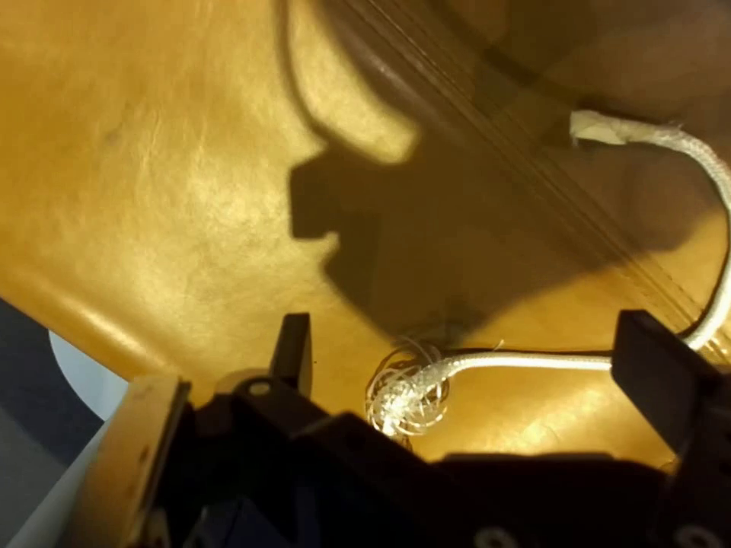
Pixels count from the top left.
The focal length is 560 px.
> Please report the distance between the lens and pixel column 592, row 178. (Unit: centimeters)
The depth is 21 cm.
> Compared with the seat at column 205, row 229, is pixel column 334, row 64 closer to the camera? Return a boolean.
True
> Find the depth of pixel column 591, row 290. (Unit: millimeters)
I'd say 230 mm.
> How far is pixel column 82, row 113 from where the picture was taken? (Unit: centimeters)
It's about 24 cm away.
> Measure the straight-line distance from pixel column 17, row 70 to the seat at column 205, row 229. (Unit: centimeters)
Roughly 10 cm.
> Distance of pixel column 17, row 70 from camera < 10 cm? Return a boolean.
False
